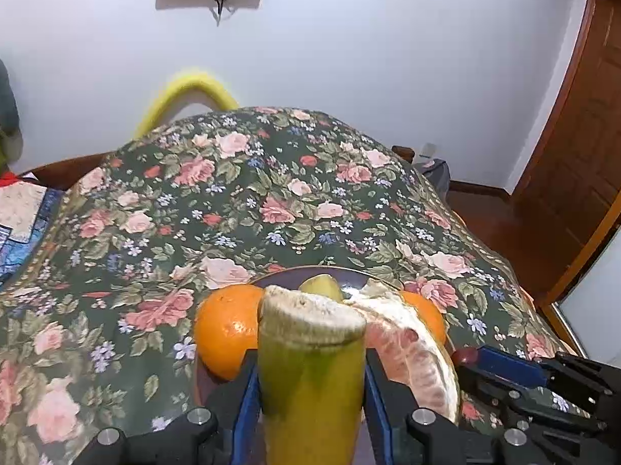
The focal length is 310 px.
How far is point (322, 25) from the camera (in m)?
0.979
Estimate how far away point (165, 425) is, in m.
0.165
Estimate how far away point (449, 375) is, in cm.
16.6
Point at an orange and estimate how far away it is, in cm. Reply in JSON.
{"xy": [226, 314], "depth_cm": 17.7}
